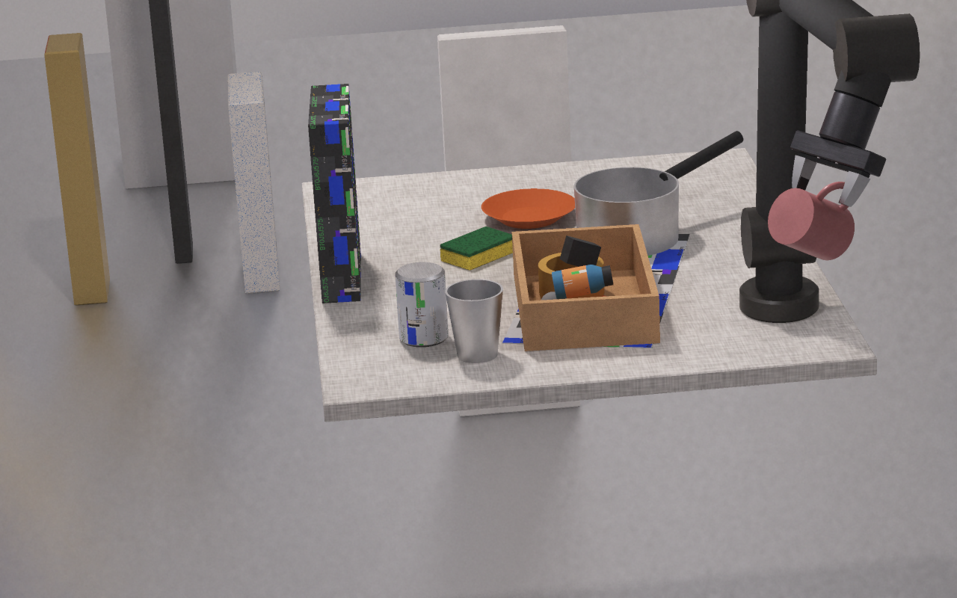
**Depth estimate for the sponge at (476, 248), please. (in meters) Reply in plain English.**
Around 3.95 m.

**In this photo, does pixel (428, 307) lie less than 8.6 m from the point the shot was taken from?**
Yes

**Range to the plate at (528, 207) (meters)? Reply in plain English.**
It's 4.19 m away.

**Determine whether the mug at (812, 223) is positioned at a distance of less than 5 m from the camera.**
Yes

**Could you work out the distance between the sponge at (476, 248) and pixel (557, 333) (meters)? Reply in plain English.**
My estimate is 0.37 m.

